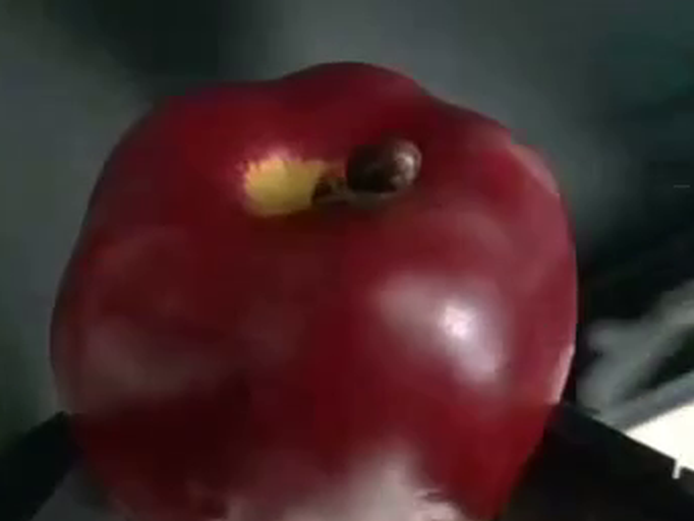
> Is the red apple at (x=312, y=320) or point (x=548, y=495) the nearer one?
Looks like the red apple at (x=312, y=320).
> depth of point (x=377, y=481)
7.0 cm, roughly.
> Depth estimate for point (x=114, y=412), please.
7.3 cm.
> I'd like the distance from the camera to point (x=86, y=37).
Its depth is about 15.2 cm.
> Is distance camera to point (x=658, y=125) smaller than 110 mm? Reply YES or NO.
NO
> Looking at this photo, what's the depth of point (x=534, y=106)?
19.6 cm from the camera.
